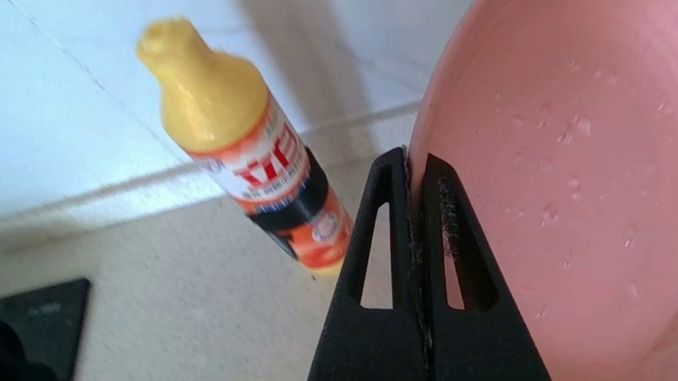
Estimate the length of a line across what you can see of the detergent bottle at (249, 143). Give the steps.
True span: about 5.1 cm
Edge pixels: (213, 179), (283, 111)
Apparent span = sqrt((283 - 213)^2 + (179 - 111)^2) = 98 px
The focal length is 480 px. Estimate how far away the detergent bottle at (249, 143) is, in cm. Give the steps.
Distance = focal length * true span / apparent span = 480 * 5.1 / 98 = 25.0 cm
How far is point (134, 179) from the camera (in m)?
0.440
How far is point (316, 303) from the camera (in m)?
0.378
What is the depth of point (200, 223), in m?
0.454
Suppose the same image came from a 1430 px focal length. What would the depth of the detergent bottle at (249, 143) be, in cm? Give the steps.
Distance = focal length * true span / apparent span = 1430 * 5.1 / 98 = 74.4 cm
